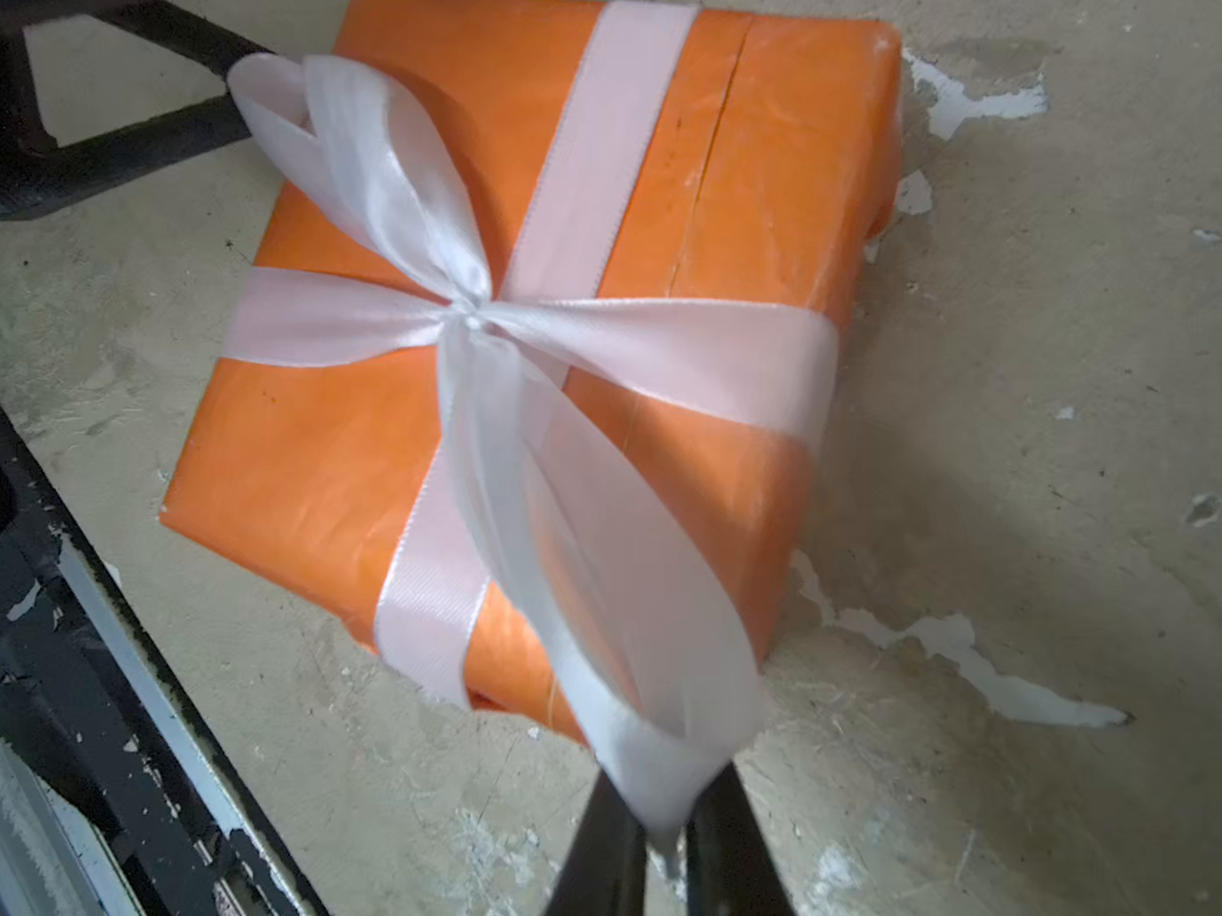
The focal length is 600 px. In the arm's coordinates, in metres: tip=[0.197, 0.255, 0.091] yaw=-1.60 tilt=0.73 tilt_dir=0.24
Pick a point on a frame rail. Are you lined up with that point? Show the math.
Frame rail: pixel (89, 620)
Where the gripper would land, going straight down: (728, 668)
Error right in the picture ≈ -0.249 m
Error up in the picture ≈ 0.005 m
Picture right, in the arm's axes = (cos(yaw), sin(yaw)) = (cos(-1.60), sin(-1.60)) = (-0.029, -1.000)
Picture up, in the arm's axes = (-sin(yaw), cos(yaw)) = (1.000, -0.029)
Move = error right × picture right + error up × picture up = -0.249 × (-0.029, -1.000) + 0.005 × (1.000, -0.029) = (0.012, 0.249) m
New position = tip + move = (0.197, 0.255) + (0.012, 0.249) = (0.209, 0.504) m
Length of the move = √(0.012² + 0.249²) = 0.249 m
Lined up (within 0.02 m)? 0.249 ≥ 0.02, so no
